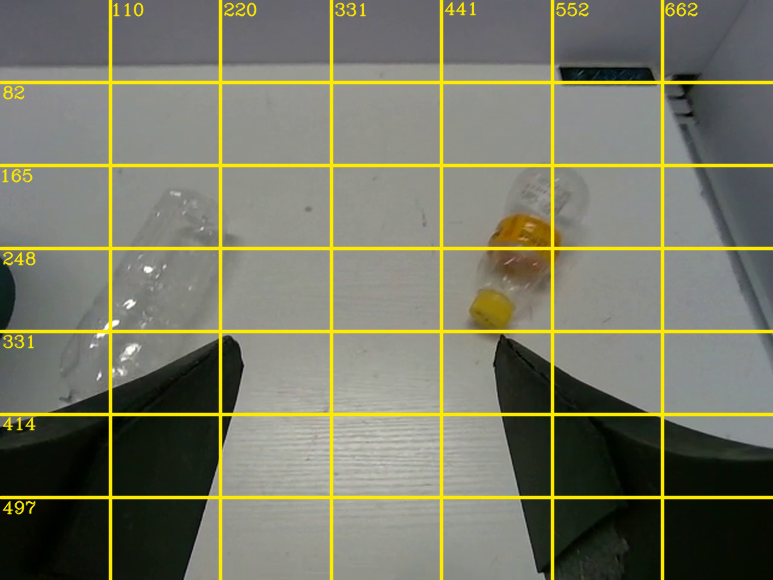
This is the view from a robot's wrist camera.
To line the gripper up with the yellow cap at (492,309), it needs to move 9 centimetres to the right.
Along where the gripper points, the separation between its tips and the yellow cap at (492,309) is 14 centimetres.
